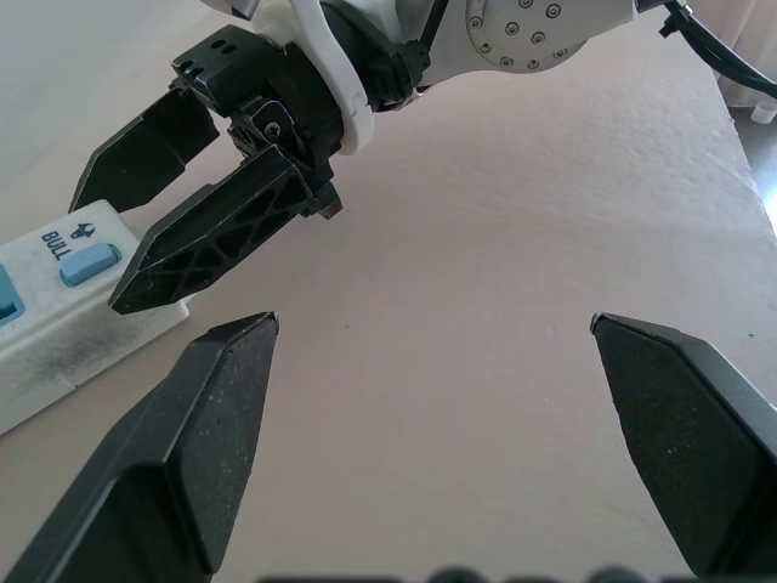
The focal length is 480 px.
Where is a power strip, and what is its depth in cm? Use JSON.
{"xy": [63, 334], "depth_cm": 17.2}
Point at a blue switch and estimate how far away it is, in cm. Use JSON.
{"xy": [90, 261], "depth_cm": 17.3}
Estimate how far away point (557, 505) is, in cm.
16.0
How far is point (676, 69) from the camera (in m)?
0.336
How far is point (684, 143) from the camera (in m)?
0.283
